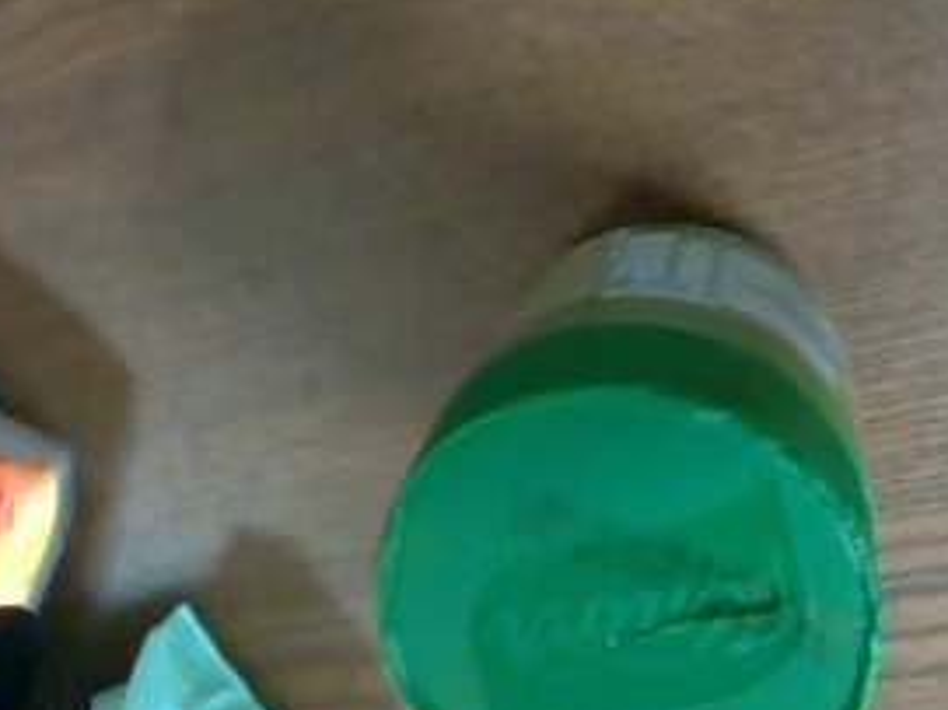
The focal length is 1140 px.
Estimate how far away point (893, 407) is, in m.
0.22
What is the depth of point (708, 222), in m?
0.21
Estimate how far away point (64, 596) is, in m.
0.27
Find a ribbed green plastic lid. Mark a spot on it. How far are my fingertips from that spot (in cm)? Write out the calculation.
Where the fingertips would meet: at (561, 682), depth ≈ 9.5 cm
Ribbed green plastic lid: at (631, 613), depth ≈ 14.1 cm
Ahead = object depth - fingertip depth = 14.1 - 9.5 = 4.6 cm
Right of the fingertips ≈ 0.9 cm
Down from the fingertips ≈ 0.8 cm
Total distance = sqrt(ahead^2 + right^2 + down^2) = sqrt(4.6^2 + 0.9^2 + 0.8^2) = 4.8 cm
